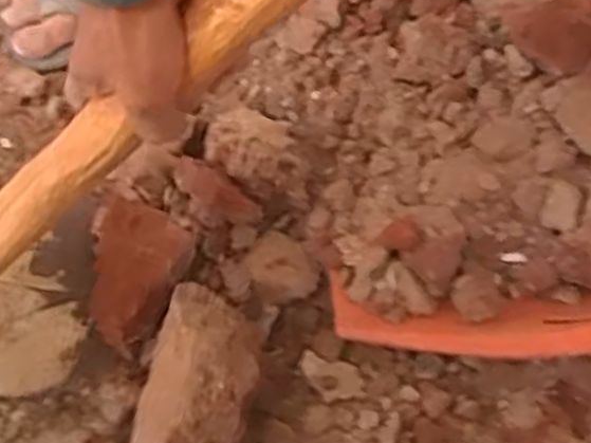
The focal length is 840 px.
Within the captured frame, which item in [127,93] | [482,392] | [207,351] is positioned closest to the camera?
[127,93]

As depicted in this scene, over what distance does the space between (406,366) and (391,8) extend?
330mm

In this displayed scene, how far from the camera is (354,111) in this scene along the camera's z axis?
778 mm

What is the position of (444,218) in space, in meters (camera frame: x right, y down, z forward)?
(0.126, -0.003, 0.708)

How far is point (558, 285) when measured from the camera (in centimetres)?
71.4

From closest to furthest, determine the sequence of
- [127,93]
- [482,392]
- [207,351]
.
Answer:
[127,93] < [207,351] < [482,392]

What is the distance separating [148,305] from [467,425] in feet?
0.948

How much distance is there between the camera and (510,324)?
2.313 ft

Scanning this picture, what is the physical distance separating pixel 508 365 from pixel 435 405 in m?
0.080

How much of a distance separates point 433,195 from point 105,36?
0.399m

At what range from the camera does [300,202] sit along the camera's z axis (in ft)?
2.499

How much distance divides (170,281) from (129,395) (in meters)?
0.104

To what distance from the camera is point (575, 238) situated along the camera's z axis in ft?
2.249

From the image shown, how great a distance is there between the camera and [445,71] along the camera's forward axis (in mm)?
728

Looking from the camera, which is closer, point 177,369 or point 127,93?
point 127,93

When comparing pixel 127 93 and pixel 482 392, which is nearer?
pixel 127 93

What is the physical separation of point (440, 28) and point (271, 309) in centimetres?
29.3

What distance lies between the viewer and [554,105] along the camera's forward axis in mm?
692

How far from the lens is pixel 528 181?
728 millimetres

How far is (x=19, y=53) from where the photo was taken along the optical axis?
33.22 inches

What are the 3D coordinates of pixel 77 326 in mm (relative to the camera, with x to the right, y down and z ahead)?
(-191, 92, 746)

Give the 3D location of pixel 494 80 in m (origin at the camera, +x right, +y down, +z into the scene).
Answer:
(0.172, -0.121, 0.721)

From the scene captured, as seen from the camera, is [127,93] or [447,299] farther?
[447,299]
